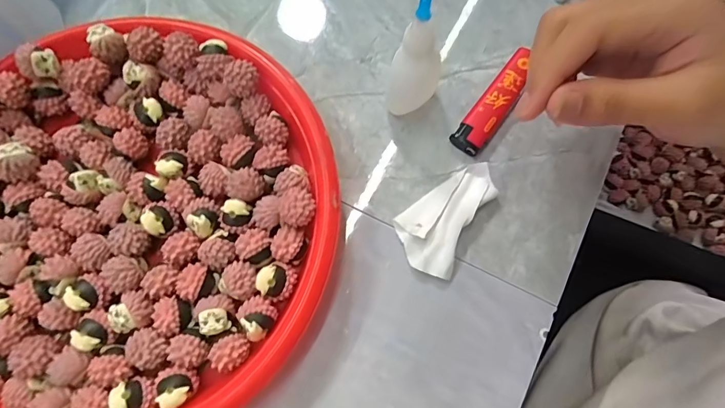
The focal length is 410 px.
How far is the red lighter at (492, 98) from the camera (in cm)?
25.1
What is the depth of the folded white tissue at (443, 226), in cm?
23.3
